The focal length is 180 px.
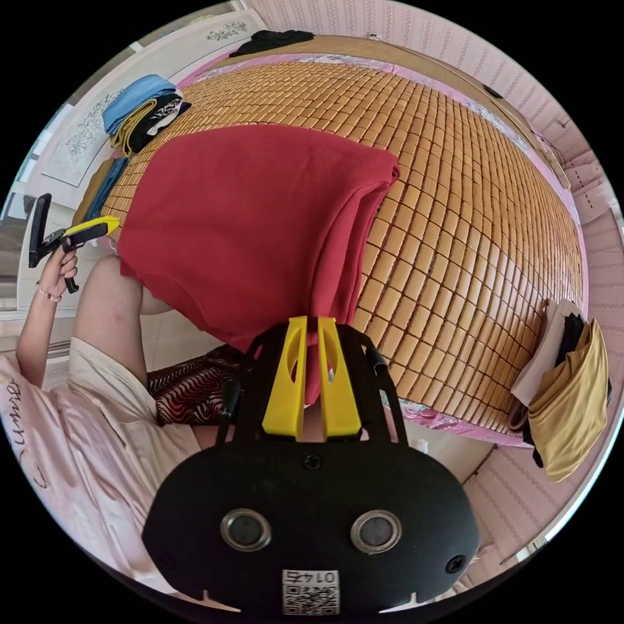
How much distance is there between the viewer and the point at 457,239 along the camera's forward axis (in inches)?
8.49

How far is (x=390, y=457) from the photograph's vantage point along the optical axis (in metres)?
0.043

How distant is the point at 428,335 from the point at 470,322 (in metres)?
0.083

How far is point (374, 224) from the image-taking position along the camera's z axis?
22.5 centimetres

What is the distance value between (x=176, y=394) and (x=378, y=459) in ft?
1.408

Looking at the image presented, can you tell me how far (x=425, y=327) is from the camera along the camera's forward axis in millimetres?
228

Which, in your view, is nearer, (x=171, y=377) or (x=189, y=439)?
(x=189, y=439)

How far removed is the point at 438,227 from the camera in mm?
217

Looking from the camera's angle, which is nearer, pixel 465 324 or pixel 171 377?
pixel 465 324

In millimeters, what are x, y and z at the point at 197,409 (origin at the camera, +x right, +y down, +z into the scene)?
(-219, 172, 280)

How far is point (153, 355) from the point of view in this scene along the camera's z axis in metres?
0.926

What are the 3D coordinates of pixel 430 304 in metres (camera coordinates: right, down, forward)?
(0.164, -0.019, 0.224)

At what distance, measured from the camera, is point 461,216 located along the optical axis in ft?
0.688

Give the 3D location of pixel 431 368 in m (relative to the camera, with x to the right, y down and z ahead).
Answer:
(0.171, 0.072, 0.226)

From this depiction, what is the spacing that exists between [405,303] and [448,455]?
1426 millimetres

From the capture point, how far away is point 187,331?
0.904 m

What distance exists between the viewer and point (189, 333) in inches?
35.61

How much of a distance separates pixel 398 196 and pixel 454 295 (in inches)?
6.61

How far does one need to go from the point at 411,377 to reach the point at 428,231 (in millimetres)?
215

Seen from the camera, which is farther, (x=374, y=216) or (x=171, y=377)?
(x=171, y=377)

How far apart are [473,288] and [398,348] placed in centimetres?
15.7
